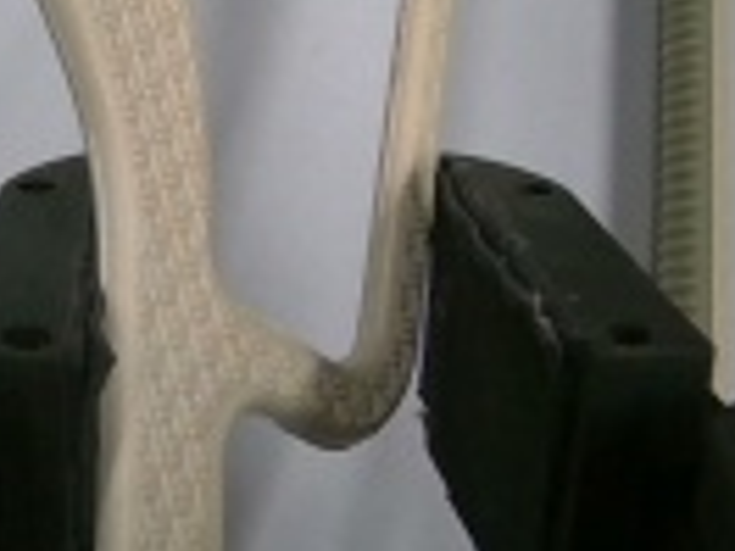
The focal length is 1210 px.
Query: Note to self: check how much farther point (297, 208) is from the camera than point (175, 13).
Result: Around 0.054 m deeper.
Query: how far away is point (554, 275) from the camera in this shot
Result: Around 0.088 m.
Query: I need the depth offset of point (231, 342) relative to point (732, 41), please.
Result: Close to -0.081 m.
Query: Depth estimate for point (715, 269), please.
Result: 0.150 m or so.
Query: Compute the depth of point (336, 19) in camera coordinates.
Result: Its depth is about 0.150 m.
